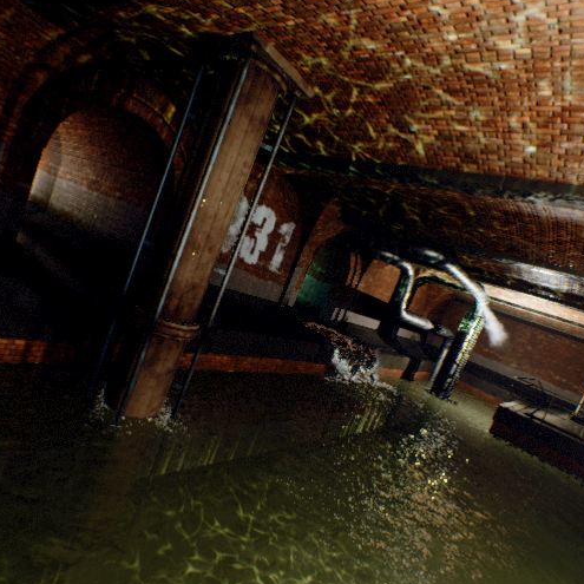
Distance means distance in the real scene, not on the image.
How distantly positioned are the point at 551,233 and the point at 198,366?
8491mm

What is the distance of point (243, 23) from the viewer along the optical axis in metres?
4.90

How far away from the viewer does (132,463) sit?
6144 mm

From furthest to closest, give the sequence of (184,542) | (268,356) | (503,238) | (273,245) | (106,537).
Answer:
1. (273,245)
2. (268,356)
3. (503,238)
4. (184,542)
5. (106,537)

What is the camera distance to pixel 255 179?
1173 centimetres

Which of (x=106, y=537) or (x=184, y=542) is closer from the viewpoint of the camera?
(x=106, y=537)

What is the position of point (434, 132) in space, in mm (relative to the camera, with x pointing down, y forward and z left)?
(-2336, 5889, -2071)

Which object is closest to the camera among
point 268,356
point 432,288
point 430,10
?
point 430,10

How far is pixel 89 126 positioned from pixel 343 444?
16.9 metres

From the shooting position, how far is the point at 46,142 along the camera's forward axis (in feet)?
24.0

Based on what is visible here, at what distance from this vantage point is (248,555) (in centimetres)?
942

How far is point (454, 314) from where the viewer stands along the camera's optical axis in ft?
98.1

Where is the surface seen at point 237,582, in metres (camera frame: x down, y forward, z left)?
(6.81, 8.51, 1.29)

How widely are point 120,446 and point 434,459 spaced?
21161 mm

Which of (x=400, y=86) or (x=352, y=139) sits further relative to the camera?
(x=352, y=139)

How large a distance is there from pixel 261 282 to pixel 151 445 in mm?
6538

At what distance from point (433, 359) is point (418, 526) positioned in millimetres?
13658

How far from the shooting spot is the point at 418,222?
11225mm

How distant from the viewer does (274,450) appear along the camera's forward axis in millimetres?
13519

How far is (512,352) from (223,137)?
91.6ft

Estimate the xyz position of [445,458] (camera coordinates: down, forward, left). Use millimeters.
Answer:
(10117, 23414, -9150)

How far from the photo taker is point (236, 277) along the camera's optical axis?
12.5m
